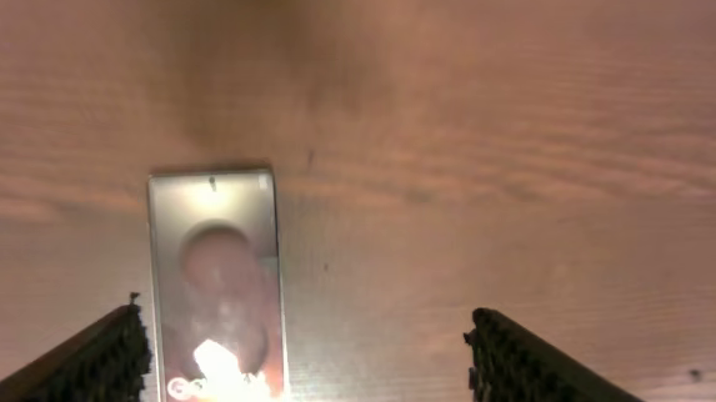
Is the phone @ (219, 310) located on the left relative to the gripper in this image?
yep
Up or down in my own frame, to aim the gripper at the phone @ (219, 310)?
down
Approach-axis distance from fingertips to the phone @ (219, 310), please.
12.6 centimetres
